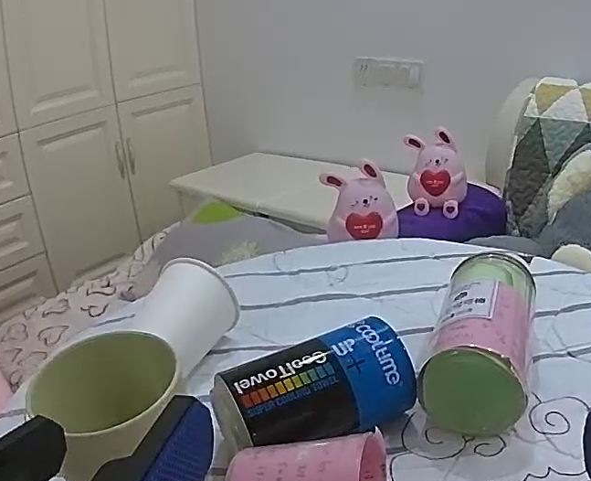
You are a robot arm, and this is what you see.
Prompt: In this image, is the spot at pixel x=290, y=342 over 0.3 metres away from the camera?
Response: yes

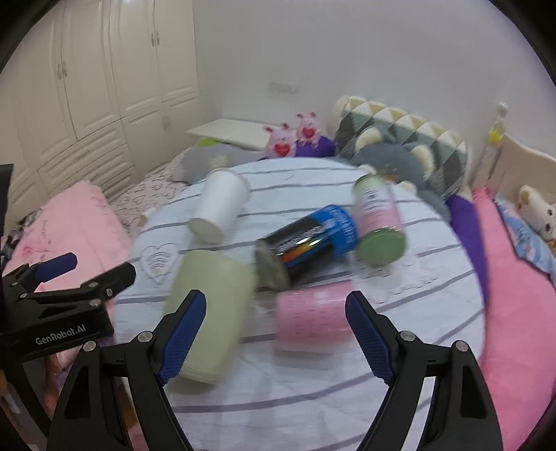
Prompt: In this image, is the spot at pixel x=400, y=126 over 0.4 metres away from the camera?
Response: yes

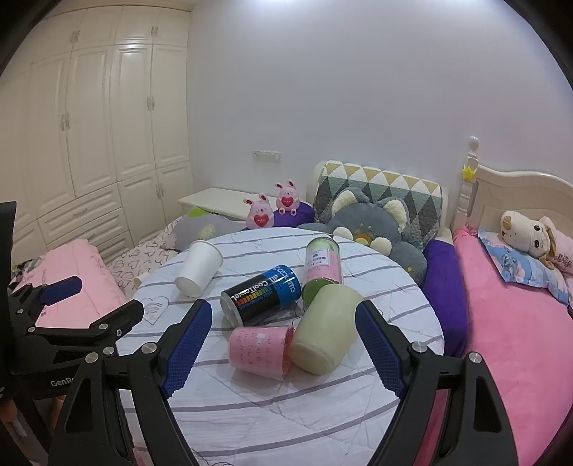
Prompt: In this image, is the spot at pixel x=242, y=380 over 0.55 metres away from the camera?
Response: no

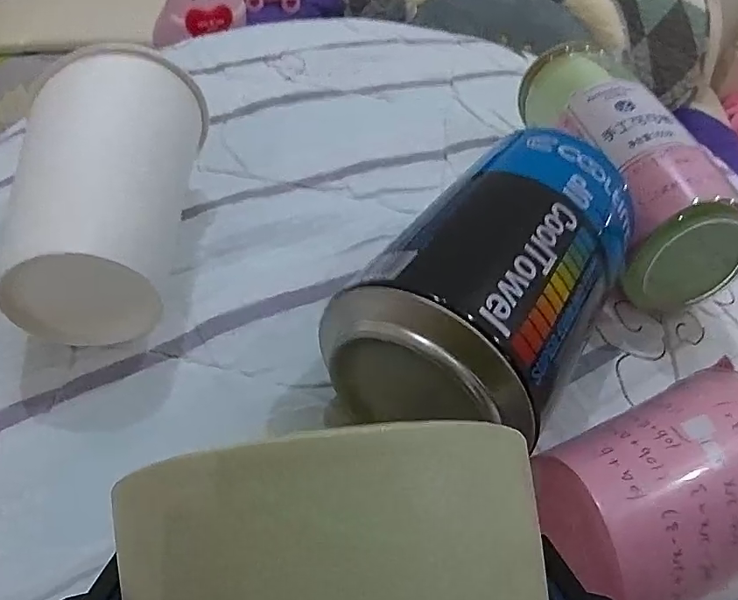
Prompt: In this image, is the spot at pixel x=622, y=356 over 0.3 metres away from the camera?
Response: no

